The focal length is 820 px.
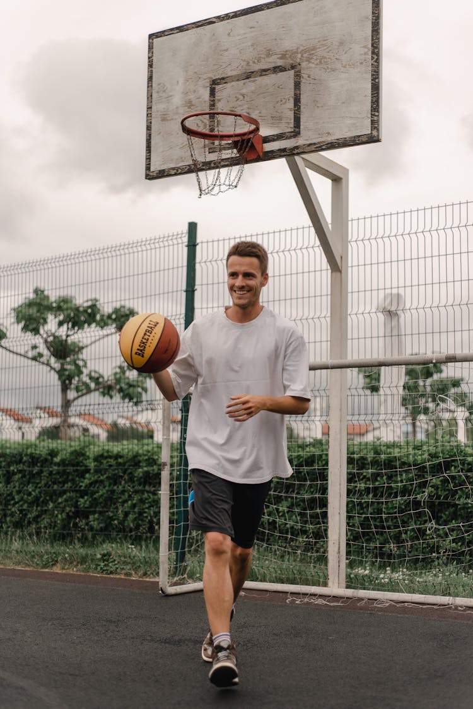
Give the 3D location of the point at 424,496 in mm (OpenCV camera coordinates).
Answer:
(1593, 1208, 7000)

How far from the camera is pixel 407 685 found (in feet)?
12.2

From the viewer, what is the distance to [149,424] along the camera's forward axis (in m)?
7.88

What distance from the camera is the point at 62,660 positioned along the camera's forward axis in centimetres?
421

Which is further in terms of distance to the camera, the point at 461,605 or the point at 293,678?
the point at 461,605

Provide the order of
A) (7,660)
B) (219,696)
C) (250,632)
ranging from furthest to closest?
(250,632)
(7,660)
(219,696)

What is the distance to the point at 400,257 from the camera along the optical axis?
666 centimetres

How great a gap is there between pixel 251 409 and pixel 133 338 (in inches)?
30.5

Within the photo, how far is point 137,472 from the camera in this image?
8.41 m

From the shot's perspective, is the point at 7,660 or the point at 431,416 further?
the point at 431,416

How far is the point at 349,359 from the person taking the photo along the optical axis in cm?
618

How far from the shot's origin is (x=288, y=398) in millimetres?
4027

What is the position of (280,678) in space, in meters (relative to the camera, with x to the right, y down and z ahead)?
(0.21, 1.52, 3.86)

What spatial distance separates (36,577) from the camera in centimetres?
734

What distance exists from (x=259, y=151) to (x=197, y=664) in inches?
151

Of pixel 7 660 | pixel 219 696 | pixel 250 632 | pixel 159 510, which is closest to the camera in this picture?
pixel 219 696

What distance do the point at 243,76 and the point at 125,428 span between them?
3529mm

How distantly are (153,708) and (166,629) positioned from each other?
5.35 ft

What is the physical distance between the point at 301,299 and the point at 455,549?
95.2 inches

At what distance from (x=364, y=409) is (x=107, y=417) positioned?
9.23 feet

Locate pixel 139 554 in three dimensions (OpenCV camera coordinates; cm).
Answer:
(-89, 183, 756)

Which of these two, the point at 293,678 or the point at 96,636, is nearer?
the point at 293,678

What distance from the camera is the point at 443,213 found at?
6512 mm
